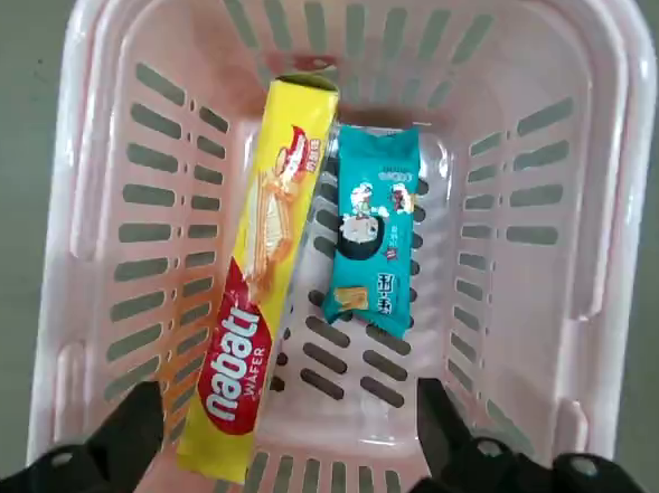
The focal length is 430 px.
To centre the pink basket at (612, 106), which direction would be counterproductive to pan, right or left?
=> Left
If the gripper needs to retreat from the small teal packet at (375, 226), does it go left or right from the camera's viewpoint?
=> Left
